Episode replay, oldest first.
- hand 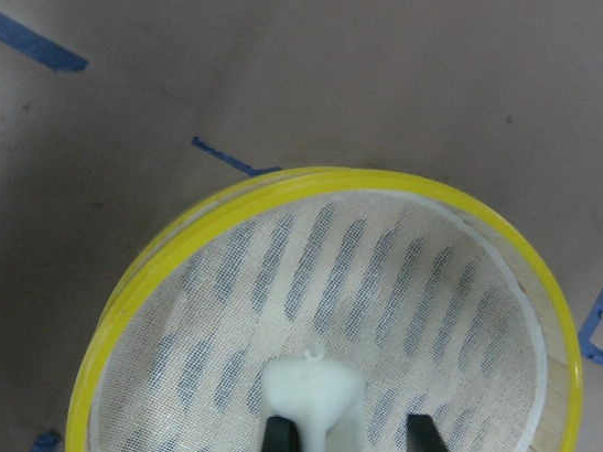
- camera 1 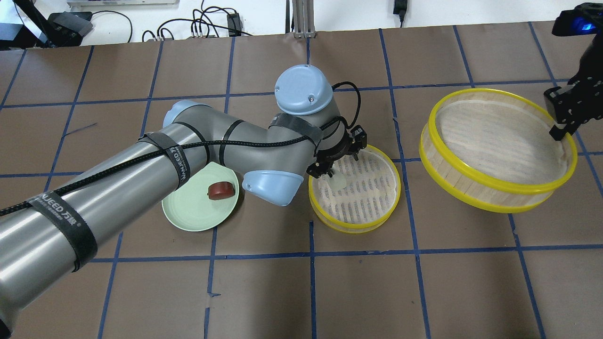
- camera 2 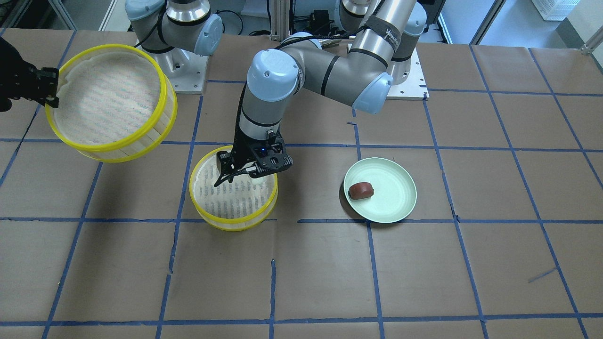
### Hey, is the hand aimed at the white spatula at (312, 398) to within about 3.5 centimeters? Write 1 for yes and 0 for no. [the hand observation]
1

